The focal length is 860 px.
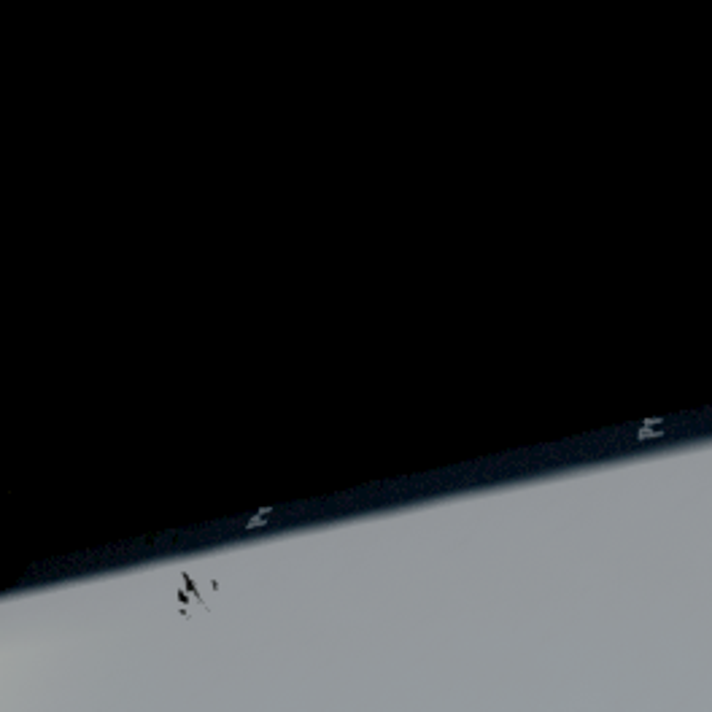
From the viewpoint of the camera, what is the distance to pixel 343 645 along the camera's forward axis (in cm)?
443

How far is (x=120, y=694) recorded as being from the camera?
4.97 m

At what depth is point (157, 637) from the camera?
5239mm

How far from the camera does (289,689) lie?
14.3 ft

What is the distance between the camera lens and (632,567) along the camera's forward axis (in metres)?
3.84

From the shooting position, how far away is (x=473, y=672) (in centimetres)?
385

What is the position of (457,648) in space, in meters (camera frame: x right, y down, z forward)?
(0.49, 1.37, 4.00)

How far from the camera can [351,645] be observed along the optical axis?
4404 millimetres

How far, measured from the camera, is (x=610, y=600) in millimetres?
3773

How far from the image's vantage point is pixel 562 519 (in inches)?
170

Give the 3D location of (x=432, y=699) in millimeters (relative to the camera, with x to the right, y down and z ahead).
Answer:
(362, 1533, 3838)

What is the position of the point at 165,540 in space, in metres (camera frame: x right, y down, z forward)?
(-1.17, 1.22, 6.06)

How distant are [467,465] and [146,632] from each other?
206 cm
